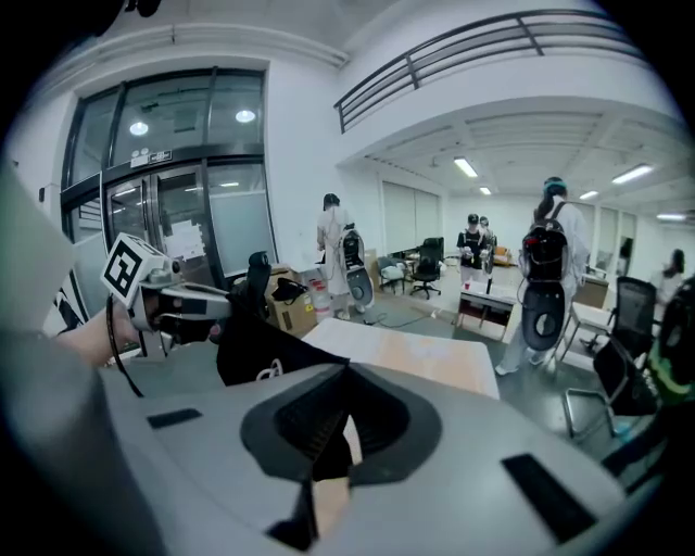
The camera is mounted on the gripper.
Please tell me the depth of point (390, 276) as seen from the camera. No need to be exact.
3.3 m
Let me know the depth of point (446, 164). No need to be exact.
2.9 m
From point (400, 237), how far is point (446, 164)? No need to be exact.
2.1 m
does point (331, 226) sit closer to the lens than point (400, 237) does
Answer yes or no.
Yes
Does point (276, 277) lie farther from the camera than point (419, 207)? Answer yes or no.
No
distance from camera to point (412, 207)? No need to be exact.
4.3 m
